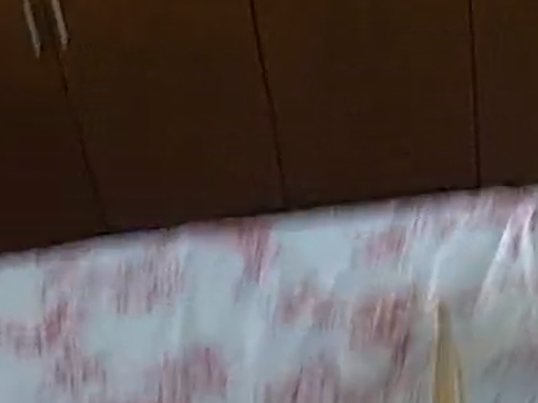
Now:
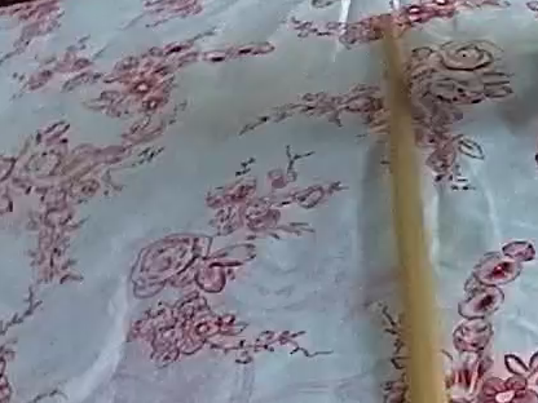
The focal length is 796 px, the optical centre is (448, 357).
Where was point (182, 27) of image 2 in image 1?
[399, 269]
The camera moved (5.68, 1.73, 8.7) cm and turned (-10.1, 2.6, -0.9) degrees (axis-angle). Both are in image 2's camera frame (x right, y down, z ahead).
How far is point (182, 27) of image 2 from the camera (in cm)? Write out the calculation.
Match in image 1: (399, 269)
Lens distortion: too large to triangulate
Estimated depth ≈ 25.2 cm
